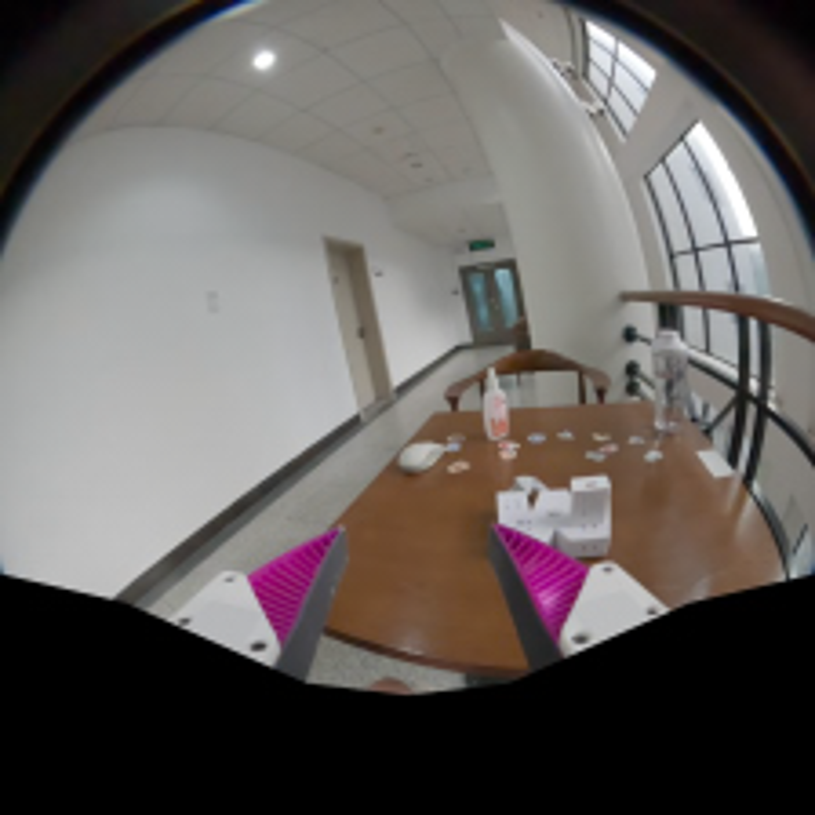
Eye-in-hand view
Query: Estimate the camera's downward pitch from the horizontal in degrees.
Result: About 16°.
